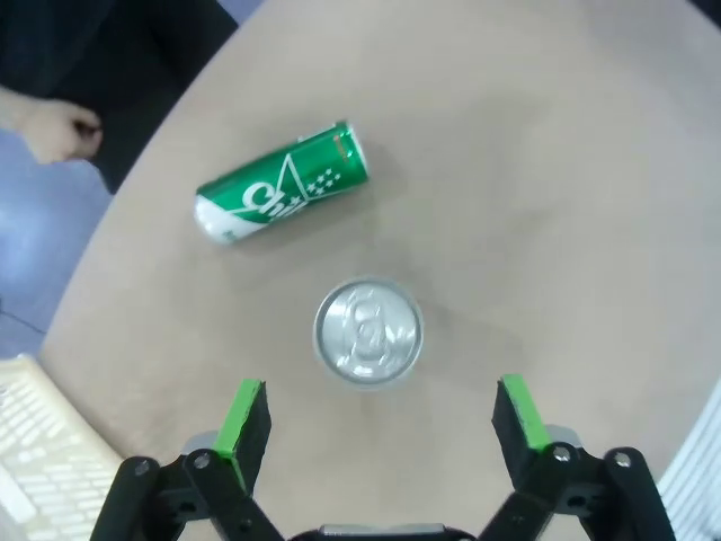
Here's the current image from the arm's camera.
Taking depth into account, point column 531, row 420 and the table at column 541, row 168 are 270 mm apart.
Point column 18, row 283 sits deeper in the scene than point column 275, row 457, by 988 mm.
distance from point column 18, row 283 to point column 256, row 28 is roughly 1676 mm
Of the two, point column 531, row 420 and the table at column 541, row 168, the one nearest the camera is point column 531, row 420.
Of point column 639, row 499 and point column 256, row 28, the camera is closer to point column 639, row 499.
